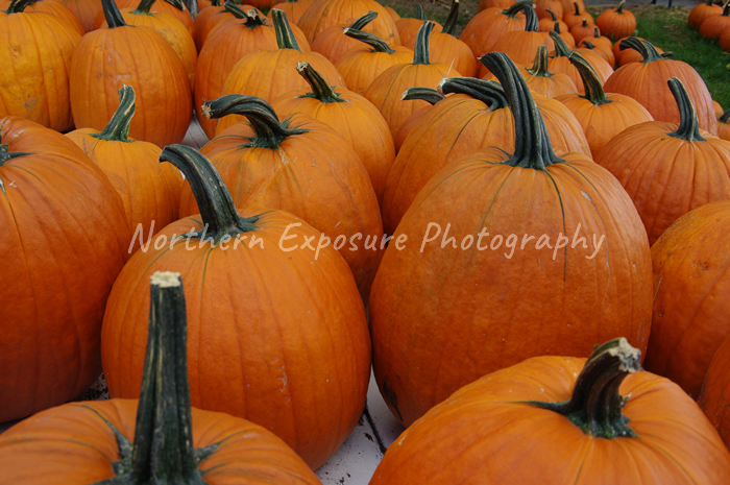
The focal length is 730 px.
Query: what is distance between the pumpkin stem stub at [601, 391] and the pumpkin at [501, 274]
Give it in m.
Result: 0.202
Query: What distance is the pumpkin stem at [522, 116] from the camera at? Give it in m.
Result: 0.798
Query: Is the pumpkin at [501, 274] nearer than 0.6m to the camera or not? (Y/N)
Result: N
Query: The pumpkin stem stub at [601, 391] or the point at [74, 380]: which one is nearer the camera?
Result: pumpkin stem stub at [601, 391]
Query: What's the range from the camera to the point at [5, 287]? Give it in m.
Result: 0.768
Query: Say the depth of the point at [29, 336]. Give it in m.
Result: 0.798
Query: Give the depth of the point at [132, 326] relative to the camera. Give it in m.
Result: 0.741
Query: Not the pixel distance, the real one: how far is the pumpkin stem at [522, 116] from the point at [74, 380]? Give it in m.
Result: 0.602
